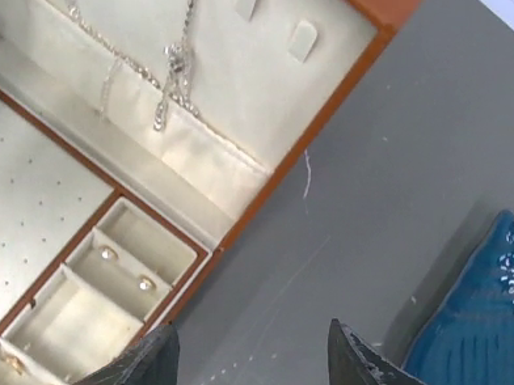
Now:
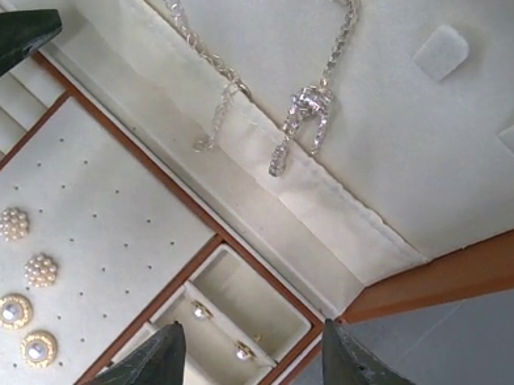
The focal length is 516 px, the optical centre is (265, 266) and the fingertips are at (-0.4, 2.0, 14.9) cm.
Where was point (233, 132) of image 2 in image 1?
[122, 99]
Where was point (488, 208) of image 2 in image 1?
[293, 109]
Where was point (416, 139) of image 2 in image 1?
[243, 68]
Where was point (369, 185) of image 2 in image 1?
[223, 118]
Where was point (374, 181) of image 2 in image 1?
[226, 114]
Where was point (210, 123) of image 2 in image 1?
[100, 97]
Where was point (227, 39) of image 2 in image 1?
[114, 23]
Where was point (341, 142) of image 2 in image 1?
[201, 87]
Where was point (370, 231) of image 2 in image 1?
[229, 159]
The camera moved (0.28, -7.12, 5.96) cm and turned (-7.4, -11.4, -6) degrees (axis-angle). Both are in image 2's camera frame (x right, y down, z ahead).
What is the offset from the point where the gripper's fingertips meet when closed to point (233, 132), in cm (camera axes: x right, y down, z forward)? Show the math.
Match in image 1: (122, 99)
Lens distortion: small
With the camera's turn undone = (122, 99) rotated by (7.4, 11.4, 6) degrees = (245, 19)
Disparity in y = 19 - 132 = -113 px
Pixels from centre = 19 - 266 = -247 px
Depth = (focal length * move down - pixels from centre * move ahead) / disparity = (516 * (-7.12) - (-247) * 5.96) / (-113) = (-3673.92 - (-1472.12)) / (-113) = -2201.8 / (-113) = 19.5 cm
Right of the camera = (x - centre x) * depth / focal length = (233 - 265) * 19.5 / 516 = -1.2 cm
Down from the camera = (y - centre y) * depth / focal length = (132 - 266) * 19.5 / 516 = -5.1 cm
From the fingertips = (right, down, depth) - fingertips = (-1.2, -5.1, 19.5) - (-0.4, 2.0, 14.9) = (-0.8, -7.1, 4.6) cm
Between the fingers? no
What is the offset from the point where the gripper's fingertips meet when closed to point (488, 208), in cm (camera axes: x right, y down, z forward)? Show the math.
Match in image 1: (293, 109)
Lens distortion: small
With the camera's turn undone = (293, 109) rotated by (7.4, 11.4, 6) degrees = (424, 35)
Disparity in y = 35 - 208 = -173 px
Pixels from centre = 35 - 266 = -231 px
Depth = (focal length * move down - pixels from centre * move ahead) / disparity = (516 * (-7.12) - (-231) * 5.96) / (-173) = (-3673.92 - (-1376.76)) / (-173) = -2297.16 / (-173) = 13.3 cm
Right of the camera = (x - centre x) * depth / focal length = (488 - 265) * 13.3 / 516 = 5.7 cm
Down from the camera = (y - centre y) * depth / focal length = (208 - 266) * 13.3 / 516 = -1.5 cm
From the fingertips = (right, down, depth) - fingertips = (5.7, -1.5, 13.3) - (-0.4, 2.0, 14.9) = (6.1, -3.5, -1.6) cm
Between the fingers? no
